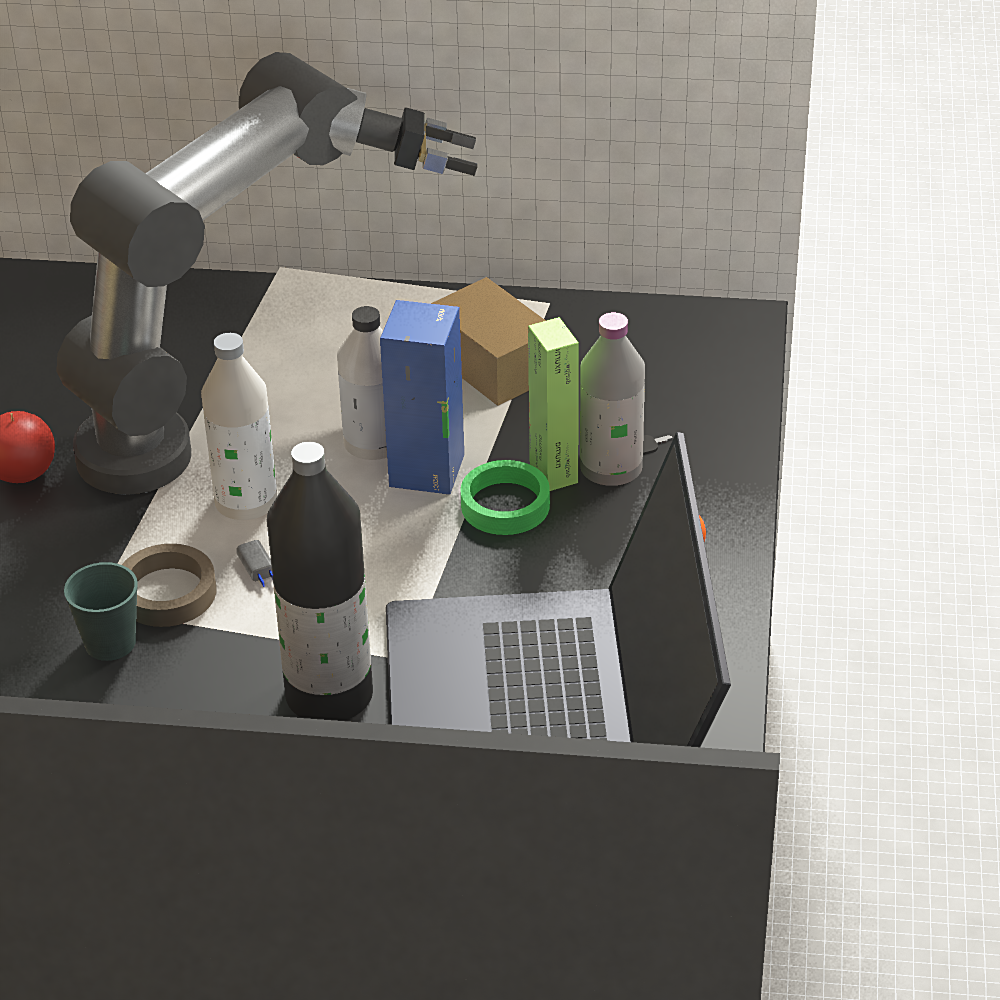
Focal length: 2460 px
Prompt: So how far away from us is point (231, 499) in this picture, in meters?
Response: 2.65

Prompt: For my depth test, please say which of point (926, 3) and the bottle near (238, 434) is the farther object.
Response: point (926, 3)

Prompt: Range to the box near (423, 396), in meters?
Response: 2.61

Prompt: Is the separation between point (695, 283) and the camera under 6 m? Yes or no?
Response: yes

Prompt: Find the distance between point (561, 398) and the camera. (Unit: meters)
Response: 2.61

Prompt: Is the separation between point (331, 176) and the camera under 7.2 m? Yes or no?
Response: yes

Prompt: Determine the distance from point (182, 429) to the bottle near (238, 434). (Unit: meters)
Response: 0.16

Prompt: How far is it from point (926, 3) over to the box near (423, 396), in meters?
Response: 2.58

